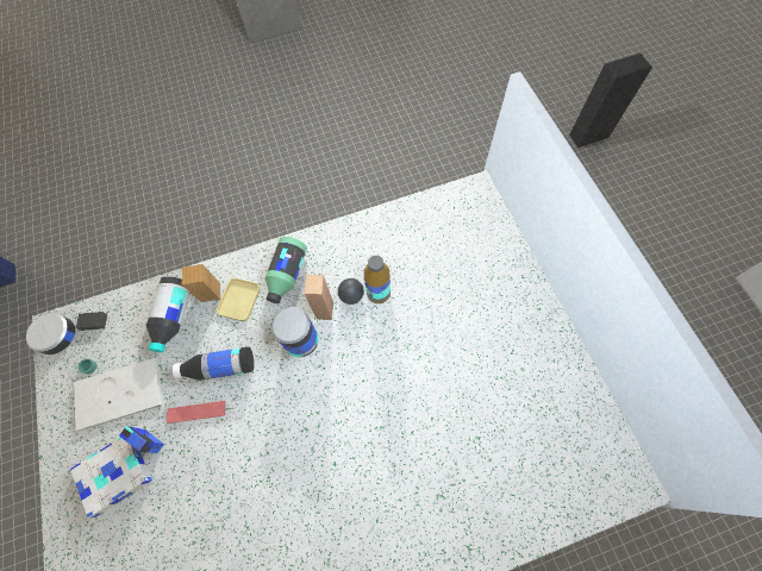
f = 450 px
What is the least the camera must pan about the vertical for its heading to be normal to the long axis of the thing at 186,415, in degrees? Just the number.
8
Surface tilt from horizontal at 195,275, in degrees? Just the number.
1
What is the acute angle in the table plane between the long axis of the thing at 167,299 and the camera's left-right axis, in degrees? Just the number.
85
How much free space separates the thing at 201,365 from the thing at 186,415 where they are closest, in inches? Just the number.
1.8
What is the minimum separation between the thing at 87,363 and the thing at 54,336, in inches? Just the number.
2.2
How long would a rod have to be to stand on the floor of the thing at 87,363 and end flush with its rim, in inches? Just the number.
0.5
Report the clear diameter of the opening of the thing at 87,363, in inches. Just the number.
0.9
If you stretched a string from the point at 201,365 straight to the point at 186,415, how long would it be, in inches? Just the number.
4.2
